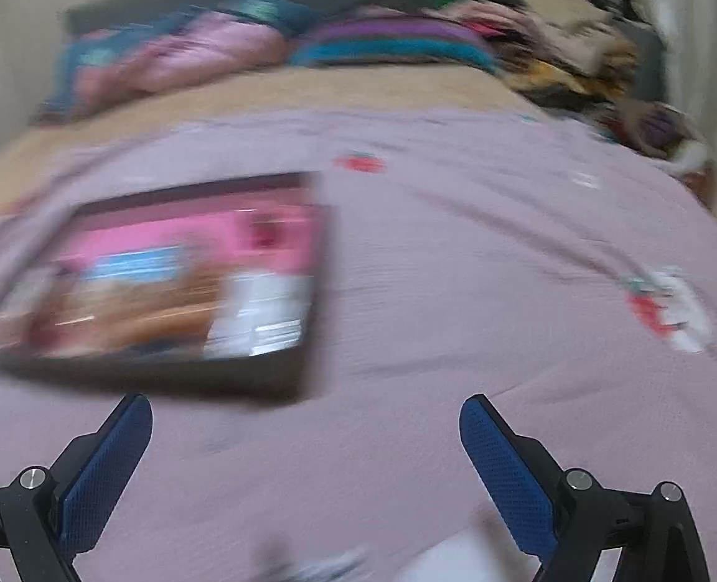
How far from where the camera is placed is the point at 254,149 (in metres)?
0.492

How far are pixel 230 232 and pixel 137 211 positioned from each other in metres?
0.131

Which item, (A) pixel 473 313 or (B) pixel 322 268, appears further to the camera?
(B) pixel 322 268

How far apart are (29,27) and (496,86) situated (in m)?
2.868

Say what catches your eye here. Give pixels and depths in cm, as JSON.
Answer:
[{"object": "folded duvet", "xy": [184, 46], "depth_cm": 101.8}]

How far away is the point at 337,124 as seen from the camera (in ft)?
1.810

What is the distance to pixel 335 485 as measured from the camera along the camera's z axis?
6.65 inches

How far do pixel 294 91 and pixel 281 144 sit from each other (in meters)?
0.403

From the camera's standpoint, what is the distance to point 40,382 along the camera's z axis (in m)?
0.208

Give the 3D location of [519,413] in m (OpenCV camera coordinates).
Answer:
(0.091, 0.067, 0.192)

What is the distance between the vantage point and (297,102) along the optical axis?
715mm

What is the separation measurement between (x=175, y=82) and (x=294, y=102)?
663mm

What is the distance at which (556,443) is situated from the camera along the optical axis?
17.6 centimetres

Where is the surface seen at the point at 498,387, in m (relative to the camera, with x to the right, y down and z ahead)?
(0.082, 0.054, 0.206)

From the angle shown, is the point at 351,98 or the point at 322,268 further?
the point at 351,98

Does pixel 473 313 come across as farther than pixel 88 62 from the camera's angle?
No

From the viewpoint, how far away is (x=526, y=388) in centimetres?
20.4

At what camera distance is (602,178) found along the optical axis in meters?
0.394
